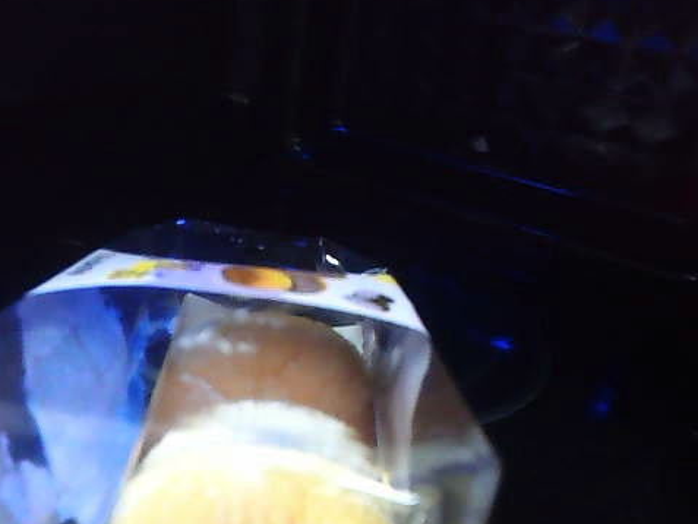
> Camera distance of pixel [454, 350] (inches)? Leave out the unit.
11.7
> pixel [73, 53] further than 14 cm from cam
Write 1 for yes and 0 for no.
1
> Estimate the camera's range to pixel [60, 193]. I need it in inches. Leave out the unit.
12.6
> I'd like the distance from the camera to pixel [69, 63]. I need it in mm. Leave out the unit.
302
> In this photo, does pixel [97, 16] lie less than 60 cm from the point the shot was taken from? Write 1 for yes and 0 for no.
1
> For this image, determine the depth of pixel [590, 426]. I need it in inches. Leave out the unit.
10.2
